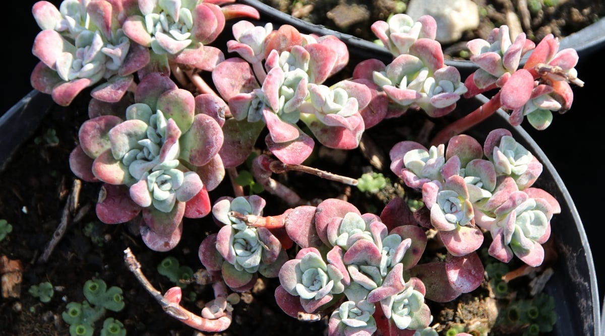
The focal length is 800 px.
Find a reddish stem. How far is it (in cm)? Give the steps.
Location: (468, 121)
Edge pixels: (430, 144), (499, 101)
Size in the image = √((499 − 430)² + (144 − 101)²) = 81 px
Physical size ≈ 2.6 cm
Distance = focal length × physical size / size in the image = 800 × 2.6 / 81 = 25.7 cm
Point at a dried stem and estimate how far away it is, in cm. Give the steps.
Location: (175, 305)
Edge pixels: (124, 260), (226, 328)
Size in the image = √((226 − 124)² + (328 − 260)²) = 123 px
Physical size ≈ 3.5 cm
Distance = focal length × physical size / size in the image = 800 × 3.5 / 123 = 22.8 cm
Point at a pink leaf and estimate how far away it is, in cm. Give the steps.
Location: (164, 218)
Edge pixels: (145, 223), (184, 214)
Size in the image = √((184 − 145)² + (223 − 214)²) = 40 px
Physical size ≈ 1.1 cm
Distance = focal length × physical size / size in the image = 800 × 1.1 / 40 = 22.0 cm
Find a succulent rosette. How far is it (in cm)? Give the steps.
Location: (152, 160)
Edge pixels: (144, 78), (159, 250)
Size in the image = √((159 − 144)² + (250 − 78)²) = 173 px
Physical size ≈ 4.9 cm
Distance = focal length × physical size / size in the image = 800 × 4.9 / 173 = 22.7 cm
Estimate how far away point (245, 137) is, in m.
0.237
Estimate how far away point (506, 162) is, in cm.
22.4
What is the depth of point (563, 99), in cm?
22.3
